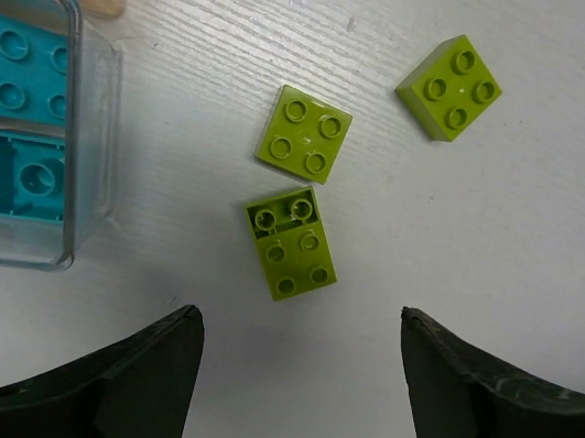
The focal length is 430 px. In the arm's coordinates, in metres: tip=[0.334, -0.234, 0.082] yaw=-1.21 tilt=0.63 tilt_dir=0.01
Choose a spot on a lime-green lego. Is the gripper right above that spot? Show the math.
Lime-green lego: pixel (452, 87)
Going straight down, the gripper lands at: (277, 273)
Gap right in the image: about 0.077 m
Gap up in the image: about 0.080 m
Image right, in the arm's axes = (cos(yaw), sin(yaw)) = (cos(-1.21), sin(-1.21)) = (0.353, -0.936)
Image up, in the arm's axes = (-sin(yaw), cos(yaw)) = (0.936, 0.353)
Move = gap right * image right + gap up * image up = 0.077 * (0.353, -0.936) + 0.080 * (0.936, 0.353) = (0.102, -0.044) m
Target = tip + move = (0.334, -0.234) + (0.102, -0.044) = (0.436, -0.278) m
Length of the move = sqrt(0.102^2 + (-0.044)^2) = 0.111 m
Lined up (within 0.02 m)? 0.111 >= 0.02, so no
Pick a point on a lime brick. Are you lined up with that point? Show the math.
Lime brick: pixel (285, 220)
Going straight down, the gripper lands at: (277, 273)
Gap right in the image: about 0.005 m
Gap up in the image: about 0.024 m
Image right, in the arm's axes = (cos(yaw), sin(yaw)) = (cos(-1.21), sin(-1.21)) = (0.353, -0.936)
Image up, in the arm's axes = (-sin(yaw), cos(yaw)) = (0.936, 0.353)
Move = gap right * image right + gap up * image up = 0.005 * (0.353, -0.936) + 0.024 * (0.936, 0.353) = (0.024, 0.004) m
Target = tip + move = (0.334, -0.234) + (0.024, 0.004) = (0.358, -0.230) m
Length of the move = sqrt(0.024^2 + 0.004^2) = 0.024 m
Lined up (within 0.02 m)? 0.024 >= 0.02, so no
